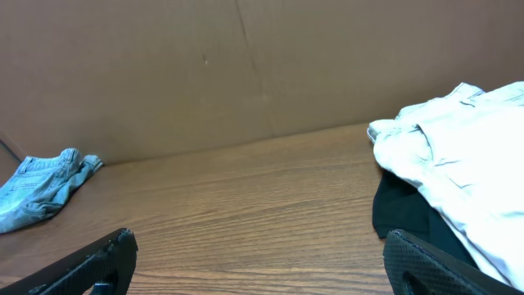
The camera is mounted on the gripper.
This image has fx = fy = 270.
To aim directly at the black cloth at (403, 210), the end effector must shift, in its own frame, down.
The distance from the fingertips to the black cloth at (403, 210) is 28.9 cm.
